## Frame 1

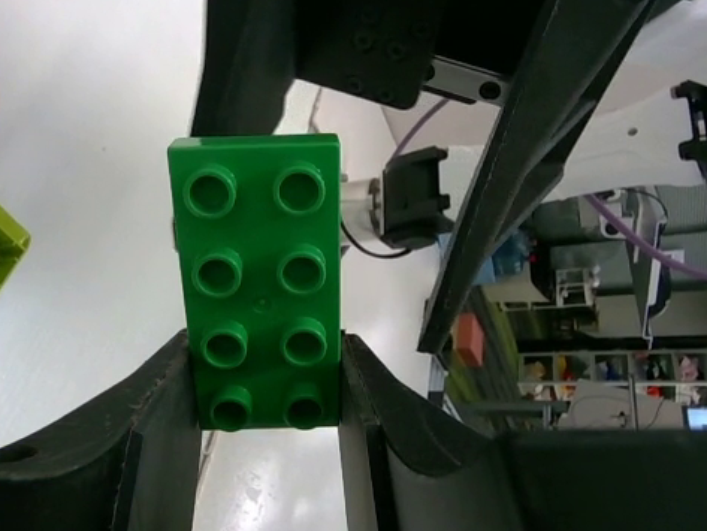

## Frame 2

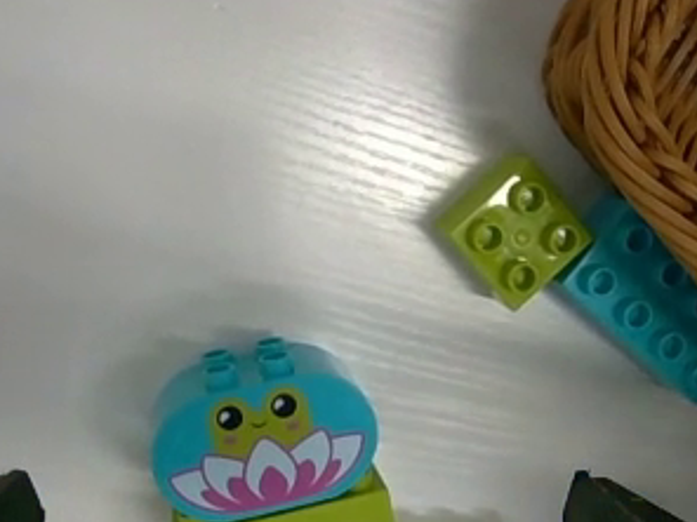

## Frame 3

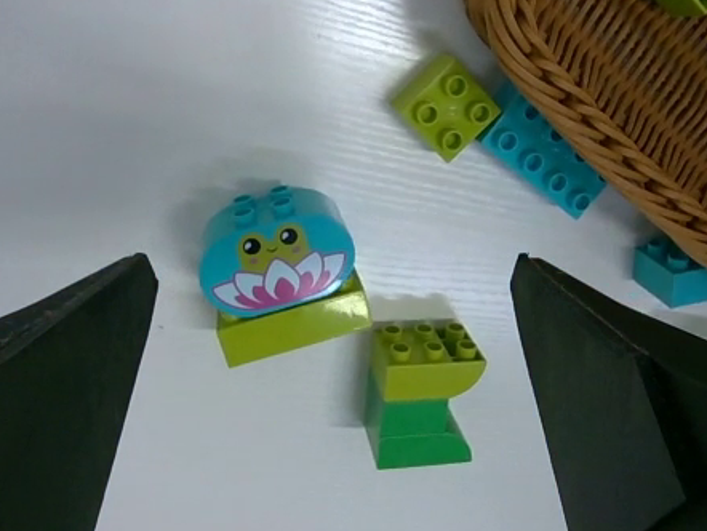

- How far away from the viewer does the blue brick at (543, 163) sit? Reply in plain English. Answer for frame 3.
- Looks like 272 mm.
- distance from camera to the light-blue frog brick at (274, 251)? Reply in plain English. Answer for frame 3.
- Somewhere near 250 mm.
